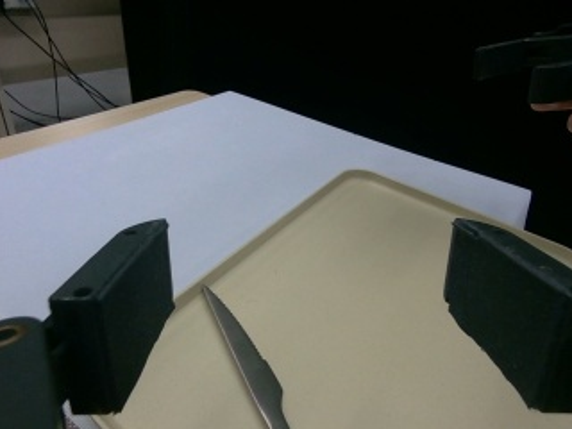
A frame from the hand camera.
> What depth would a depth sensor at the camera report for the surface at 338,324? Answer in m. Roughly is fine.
0.29
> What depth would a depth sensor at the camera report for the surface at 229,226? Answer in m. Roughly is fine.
0.37
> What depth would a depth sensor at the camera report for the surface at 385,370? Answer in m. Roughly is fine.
0.26
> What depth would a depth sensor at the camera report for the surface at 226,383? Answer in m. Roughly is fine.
0.24
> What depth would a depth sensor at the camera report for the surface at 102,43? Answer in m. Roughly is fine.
1.71
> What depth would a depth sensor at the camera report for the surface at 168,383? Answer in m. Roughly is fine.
0.23
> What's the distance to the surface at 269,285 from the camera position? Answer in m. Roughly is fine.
0.31
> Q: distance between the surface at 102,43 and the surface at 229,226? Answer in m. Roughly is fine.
1.72
